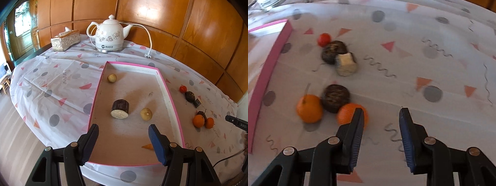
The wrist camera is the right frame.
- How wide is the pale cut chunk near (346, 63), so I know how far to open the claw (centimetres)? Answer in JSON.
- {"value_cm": 3.3}
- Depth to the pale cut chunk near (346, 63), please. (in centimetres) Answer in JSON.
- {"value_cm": 22.2}
